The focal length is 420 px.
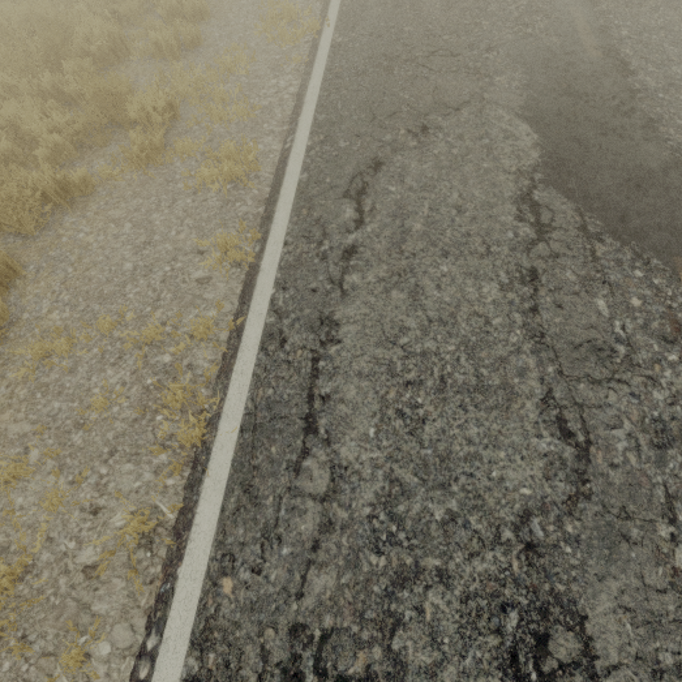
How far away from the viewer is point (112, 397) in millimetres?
3480

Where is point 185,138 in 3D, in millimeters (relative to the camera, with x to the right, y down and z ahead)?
(-1867, -2433, 5098)

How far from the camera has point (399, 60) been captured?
5.71 meters

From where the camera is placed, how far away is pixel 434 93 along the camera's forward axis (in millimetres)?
5200

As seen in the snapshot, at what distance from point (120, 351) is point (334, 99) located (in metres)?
4.03

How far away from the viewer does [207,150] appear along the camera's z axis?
504cm

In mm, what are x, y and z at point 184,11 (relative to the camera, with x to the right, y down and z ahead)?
(-2550, -5384, 6925)

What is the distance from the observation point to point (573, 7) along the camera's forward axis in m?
6.15

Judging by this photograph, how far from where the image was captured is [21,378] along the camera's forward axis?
3626 mm

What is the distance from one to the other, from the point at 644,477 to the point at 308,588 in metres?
2.23

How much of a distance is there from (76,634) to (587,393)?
3719mm

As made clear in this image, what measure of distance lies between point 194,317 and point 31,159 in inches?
135

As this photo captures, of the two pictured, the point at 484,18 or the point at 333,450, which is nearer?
the point at 333,450

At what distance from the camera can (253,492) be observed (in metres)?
2.83

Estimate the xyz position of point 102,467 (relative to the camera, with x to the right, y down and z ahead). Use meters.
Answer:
(-1.79, 0.96, 3.17)

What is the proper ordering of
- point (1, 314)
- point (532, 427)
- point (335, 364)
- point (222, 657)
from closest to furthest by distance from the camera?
point (222, 657) → point (532, 427) → point (335, 364) → point (1, 314)

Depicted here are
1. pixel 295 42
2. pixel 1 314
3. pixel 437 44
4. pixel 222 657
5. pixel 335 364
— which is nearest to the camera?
pixel 222 657

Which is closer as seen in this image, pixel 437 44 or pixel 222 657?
pixel 222 657

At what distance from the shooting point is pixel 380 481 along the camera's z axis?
2.77 metres

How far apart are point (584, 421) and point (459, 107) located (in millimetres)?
3978

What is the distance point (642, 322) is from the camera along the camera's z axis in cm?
324

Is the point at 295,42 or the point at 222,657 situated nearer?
the point at 222,657

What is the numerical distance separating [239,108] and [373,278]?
3.44 metres
